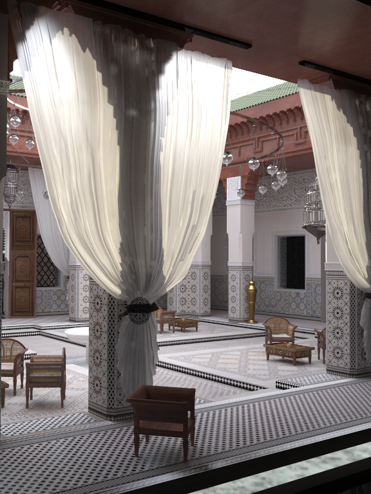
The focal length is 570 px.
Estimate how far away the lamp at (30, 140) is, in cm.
515.7
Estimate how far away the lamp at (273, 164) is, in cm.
424.5
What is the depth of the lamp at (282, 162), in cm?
452.1
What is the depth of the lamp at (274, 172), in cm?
513.7
